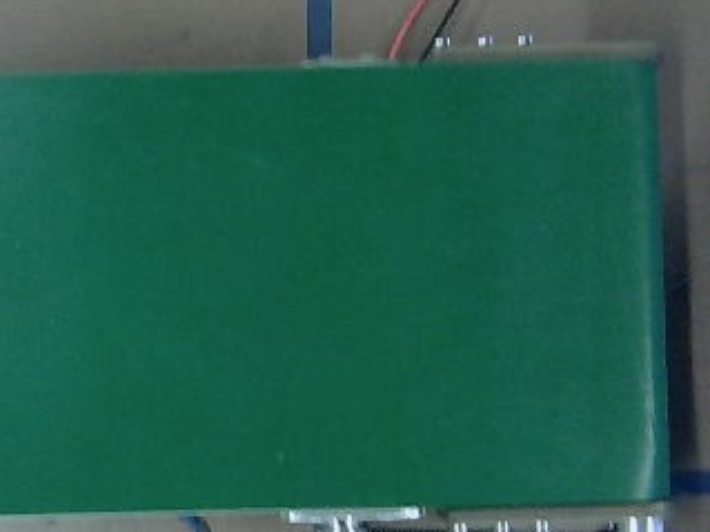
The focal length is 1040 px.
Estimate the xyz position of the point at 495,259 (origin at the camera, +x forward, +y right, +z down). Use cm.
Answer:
(36.5, 4.7, -0.2)

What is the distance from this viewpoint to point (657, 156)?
0.378 m

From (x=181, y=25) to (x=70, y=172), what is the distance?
0.104 m

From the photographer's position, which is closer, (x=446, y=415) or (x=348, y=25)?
(x=446, y=415)

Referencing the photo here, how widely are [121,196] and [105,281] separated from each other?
3.0 cm

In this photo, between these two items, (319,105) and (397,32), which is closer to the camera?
(319,105)

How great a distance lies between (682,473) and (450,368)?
13.9cm

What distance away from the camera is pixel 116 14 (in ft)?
1.378

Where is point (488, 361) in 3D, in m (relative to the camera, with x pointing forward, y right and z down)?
(0.362, 0.045, 0.033)

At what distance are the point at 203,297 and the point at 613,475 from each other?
15.2cm

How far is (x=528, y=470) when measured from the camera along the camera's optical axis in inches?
14.20

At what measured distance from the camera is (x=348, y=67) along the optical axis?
36.1cm

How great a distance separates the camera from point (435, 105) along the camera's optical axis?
365 millimetres

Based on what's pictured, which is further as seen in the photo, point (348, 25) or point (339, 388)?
point (348, 25)

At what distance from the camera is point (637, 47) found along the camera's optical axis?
1.227ft

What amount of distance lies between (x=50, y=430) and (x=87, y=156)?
95 mm

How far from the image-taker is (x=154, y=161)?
35.1 cm

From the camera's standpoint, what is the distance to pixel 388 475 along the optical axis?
0.354 m

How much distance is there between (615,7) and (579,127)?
101 mm

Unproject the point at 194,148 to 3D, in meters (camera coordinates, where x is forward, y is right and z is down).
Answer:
(0.353, -0.055, -0.041)

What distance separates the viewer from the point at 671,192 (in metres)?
0.447
